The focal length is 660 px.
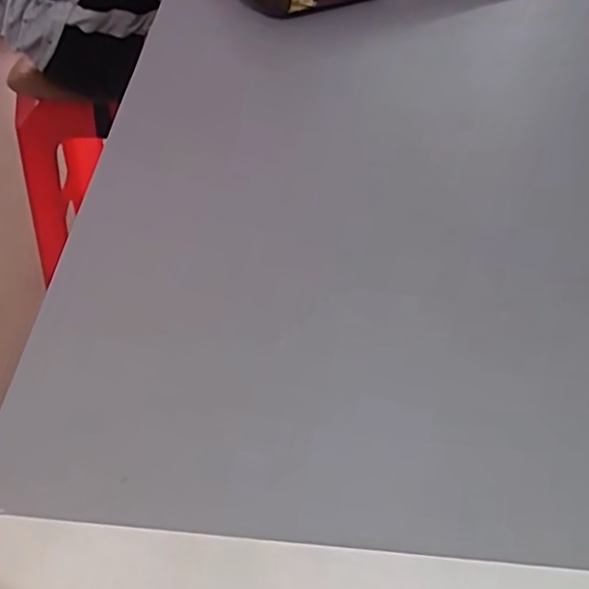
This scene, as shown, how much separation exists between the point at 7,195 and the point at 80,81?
0.750 m

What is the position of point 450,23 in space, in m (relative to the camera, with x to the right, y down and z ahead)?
(0.084, -0.150, 0.380)

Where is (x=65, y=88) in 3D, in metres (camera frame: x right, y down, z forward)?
(-0.333, -0.299, 0.914)

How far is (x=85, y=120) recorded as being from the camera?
0.946m

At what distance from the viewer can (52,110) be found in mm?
957

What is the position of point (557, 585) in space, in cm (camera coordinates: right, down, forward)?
(6.1, 6.9, 17.1)

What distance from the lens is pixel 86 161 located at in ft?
3.308

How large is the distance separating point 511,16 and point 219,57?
18.2 centimetres

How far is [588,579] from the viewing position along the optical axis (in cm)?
17.3

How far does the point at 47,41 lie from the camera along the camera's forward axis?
32.61 inches

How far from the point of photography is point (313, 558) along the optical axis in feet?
0.564

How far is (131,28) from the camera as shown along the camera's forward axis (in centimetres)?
81.2

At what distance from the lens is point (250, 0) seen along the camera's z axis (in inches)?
15.05

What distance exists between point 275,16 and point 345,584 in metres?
0.316

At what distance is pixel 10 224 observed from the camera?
4.959 ft
